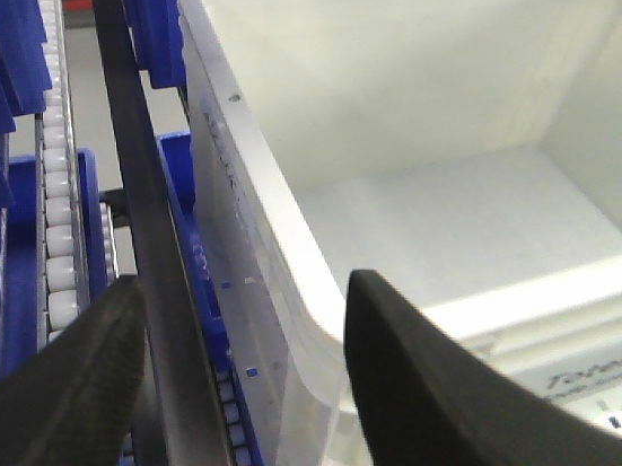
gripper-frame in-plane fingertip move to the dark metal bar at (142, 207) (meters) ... left: 0.086 and down: 0.141
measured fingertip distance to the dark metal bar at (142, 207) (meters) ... 0.387
